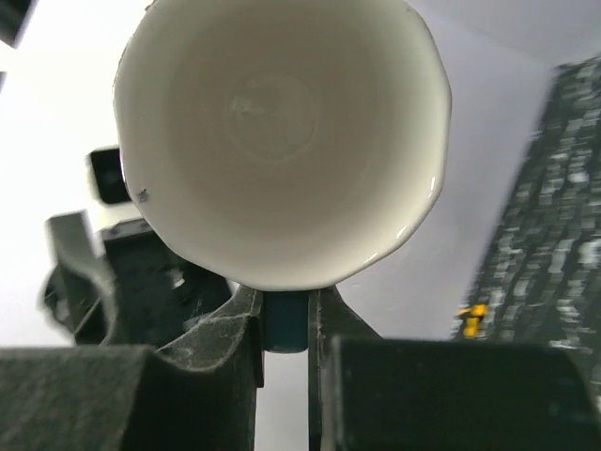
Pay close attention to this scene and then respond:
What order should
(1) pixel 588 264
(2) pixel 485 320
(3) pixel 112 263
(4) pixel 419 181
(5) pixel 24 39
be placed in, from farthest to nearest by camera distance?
(5) pixel 24 39 > (2) pixel 485 320 > (1) pixel 588 264 > (3) pixel 112 263 > (4) pixel 419 181

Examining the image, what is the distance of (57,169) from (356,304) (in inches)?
23.36

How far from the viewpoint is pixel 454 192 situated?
788 mm

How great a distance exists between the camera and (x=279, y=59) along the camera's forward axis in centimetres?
11.6

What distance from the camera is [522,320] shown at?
23.49 inches

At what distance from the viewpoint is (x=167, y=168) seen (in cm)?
10.8

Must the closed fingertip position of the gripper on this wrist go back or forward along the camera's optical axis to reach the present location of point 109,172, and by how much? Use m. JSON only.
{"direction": "forward", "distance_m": 0.146}

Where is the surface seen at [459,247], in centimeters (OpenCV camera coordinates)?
(31.3, 4.3, 78.9)

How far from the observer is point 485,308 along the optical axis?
0.691 m

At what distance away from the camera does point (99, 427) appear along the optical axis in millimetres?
33

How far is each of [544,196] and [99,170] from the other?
0.664 meters

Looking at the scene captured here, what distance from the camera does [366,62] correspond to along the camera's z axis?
0.366 ft

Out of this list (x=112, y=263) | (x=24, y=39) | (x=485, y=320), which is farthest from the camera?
(x=24, y=39)

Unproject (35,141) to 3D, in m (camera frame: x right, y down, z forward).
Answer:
(-0.465, -0.147, 0.723)

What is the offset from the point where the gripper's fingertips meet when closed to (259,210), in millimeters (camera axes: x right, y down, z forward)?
(-9, -23, -30)

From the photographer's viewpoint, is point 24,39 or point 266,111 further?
point 24,39

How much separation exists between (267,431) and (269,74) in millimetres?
792

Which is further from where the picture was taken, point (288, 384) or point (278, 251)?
point (288, 384)

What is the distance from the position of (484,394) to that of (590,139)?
2.416 feet

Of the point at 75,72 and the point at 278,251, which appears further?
the point at 75,72

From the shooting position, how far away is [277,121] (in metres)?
0.123

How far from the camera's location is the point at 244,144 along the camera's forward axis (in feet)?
0.403

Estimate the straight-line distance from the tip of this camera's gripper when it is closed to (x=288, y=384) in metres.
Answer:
0.690

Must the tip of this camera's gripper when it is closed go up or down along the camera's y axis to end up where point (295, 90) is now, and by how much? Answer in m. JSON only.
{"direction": "up", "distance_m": 0.059}

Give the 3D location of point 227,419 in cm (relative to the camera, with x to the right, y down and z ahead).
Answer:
(-1.1, 3.0, 6.3)

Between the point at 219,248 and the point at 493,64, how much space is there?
85.3 cm

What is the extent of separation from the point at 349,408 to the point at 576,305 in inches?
23.67
